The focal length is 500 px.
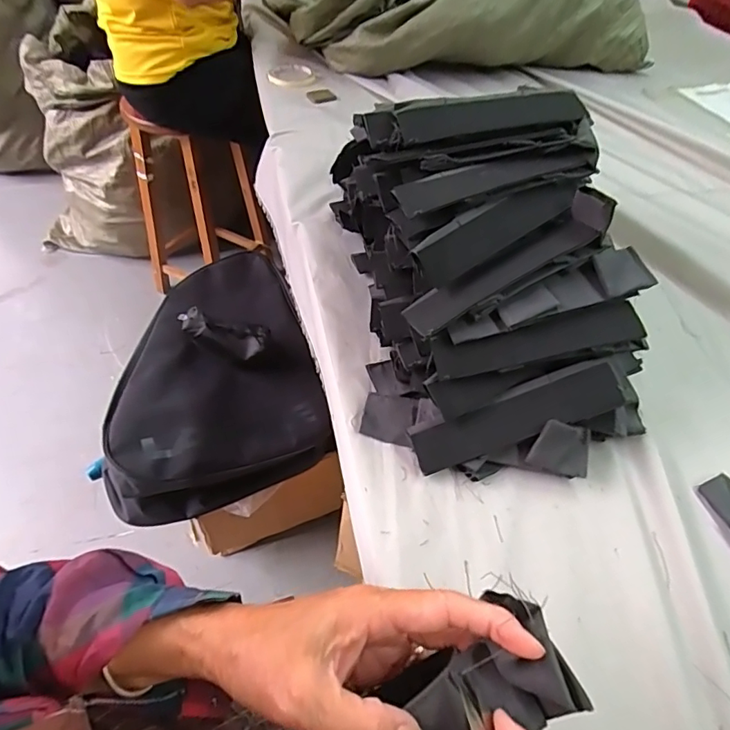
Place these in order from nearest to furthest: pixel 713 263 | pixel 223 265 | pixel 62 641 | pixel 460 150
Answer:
pixel 62 641, pixel 460 150, pixel 713 263, pixel 223 265

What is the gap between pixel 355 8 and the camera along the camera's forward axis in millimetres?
939

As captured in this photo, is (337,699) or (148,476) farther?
(148,476)

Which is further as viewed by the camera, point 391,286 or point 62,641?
point 391,286

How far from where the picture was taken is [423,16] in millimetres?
925

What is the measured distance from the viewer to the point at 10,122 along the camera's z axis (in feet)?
6.27

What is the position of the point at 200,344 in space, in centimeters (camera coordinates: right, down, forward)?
(-29.8, -3.7, 90.5)

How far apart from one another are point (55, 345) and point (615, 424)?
61.70 inches

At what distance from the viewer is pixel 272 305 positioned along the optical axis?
1.03 metres

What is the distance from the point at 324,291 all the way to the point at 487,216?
0.690ft

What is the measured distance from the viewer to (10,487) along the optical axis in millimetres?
1260

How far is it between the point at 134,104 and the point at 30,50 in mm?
682

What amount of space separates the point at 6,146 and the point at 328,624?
8.099 feet

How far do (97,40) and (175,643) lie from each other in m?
2.12

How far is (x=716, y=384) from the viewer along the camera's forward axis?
52.9 centimetres

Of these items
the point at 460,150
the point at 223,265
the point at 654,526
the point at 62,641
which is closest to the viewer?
the point at 62,641

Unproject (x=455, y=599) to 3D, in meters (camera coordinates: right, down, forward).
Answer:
(0.042, 0.108, 0.228)

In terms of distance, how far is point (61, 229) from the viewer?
1780mm

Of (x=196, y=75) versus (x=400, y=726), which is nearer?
(x=400, y=726)

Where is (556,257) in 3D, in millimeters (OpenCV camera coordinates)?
(168, -94, 438)

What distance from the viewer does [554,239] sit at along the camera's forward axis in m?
0.46

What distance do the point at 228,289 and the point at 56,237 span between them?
112.9 cm

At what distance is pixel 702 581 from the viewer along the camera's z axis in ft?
1.29
